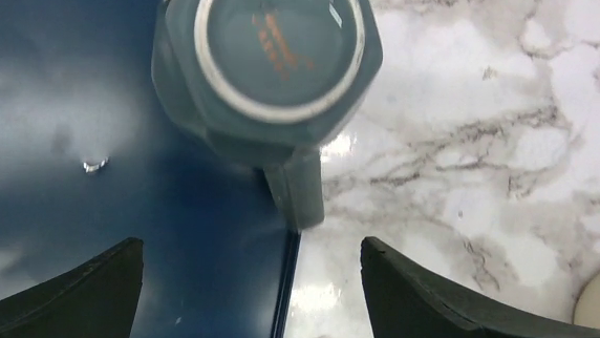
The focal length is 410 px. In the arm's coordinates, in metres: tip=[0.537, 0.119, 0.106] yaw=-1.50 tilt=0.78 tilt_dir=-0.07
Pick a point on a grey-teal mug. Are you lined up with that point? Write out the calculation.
Grey-teal mug: pixel (268, 54)
Spot straight below the gripper: (236, 213)
Gap right in the picture ≈ 0.002 m
Gap up in the picture ≈ 0.060 m
Picture right, in the arm's axes = (cos(yaw), sin(yaw)) = (cos(-1.50), sin(-1.50)) = (0.071, -0.997)
Picture up, in the arm's axes = (-sin(yaw), cos(yaw)) = (0.997, 0.071)
Move = gap right * picture right + gap up * picture up = 0.002 * (0.071, -0.997) + 0.060 * (0.997, 0.071) = (0.060, 0.002) m
Goal = tip + move = (0.537, 0.119) + (0.060, 0.002) = (0.597, 0.121) m
Length of the move = sqrt(0.060^2 + 0.002^2) = 0.060 m
Lined up (within 0.02 m)? 0.060 >= 0.02, so no
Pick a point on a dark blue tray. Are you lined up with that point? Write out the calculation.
Dark blue tray: pixel (41, 89)
Spot straight below the gripper: (236, 213)
Gap right in the picture ≈ -0.099 m
Gap up in the picture ≈ 0.066 m
Picture right, in the arm's axes = (cos(yaw), sin(yaw)) = (cos(-1.50), sin(-1.50)) = (0.071, -0.997)
Picture up, in the arm's axes = (-sin(yaw), cos(yaw)) = (0.997, 0.071)
Move = gap right * picture right + gap up * picture up = -0.099 * (0.071, -0.997) + 0.066 * (0.997, 0.071) = (0.059, 0.103) m
Goal = tip + move = (0.537, 0.119) + (0.059, 0.103) = (0.596, 0.222) m
Length of the move = sqrt(0.059^2 + 0.103^2) = 0.119 m
Lined up (within 0.02 m)? 0.119 >= 0.02, so no
